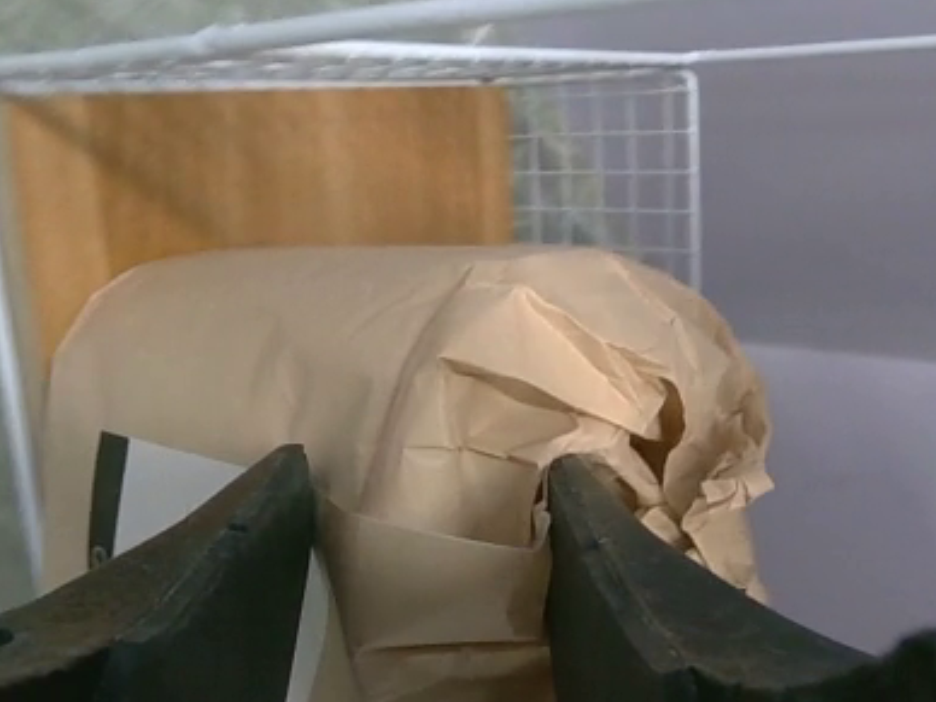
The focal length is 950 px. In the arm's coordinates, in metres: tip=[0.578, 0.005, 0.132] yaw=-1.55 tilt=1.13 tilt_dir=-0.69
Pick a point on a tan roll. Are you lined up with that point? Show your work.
Tan roll: at (461, 358)
Going straight down, the gripper lands at: (420, 469)
Offset right in the picture ≈ -0.005 m, after correcting for the viewing angle (in raw pixels, the point is right of the landing spot)
Offset up in the picture ≈ 0.019 m
Picture right, in the arm's axes = (cos(yaw), sin(yaw)) = (cos(-1.55), sin(-1.55)) = (0.021, -1.000)
Picture up, in the arm's axes = (-sin(yaw), cos(yaw)) = (1.000, 0.021)
Move = offset right × picture right + offset up × picture up = -0.005 × (0.021, -1.000) + 0.019 × (1.000, 0.021) = (0.019, 0.005) m
Target = tip + move = (0.578, 0.005) + (0.019, 0.005) = (0.597, 0.010) m
Length of the move = √(0.019² + 0.005²) = 0.01965 m
Lined up (within 0.02 m)? 0.01965 < 0.02, so yes
